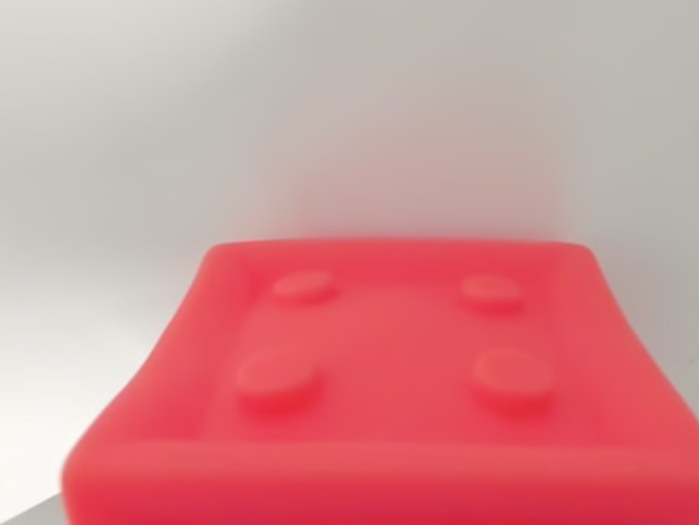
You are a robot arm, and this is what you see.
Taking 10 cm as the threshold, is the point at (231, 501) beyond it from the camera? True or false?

false

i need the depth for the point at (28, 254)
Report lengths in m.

0.121 m

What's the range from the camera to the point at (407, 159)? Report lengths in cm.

11.1 cm

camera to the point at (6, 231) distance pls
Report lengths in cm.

12.0 cm

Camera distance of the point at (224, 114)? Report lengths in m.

0.111 m

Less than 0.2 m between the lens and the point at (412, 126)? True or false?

true

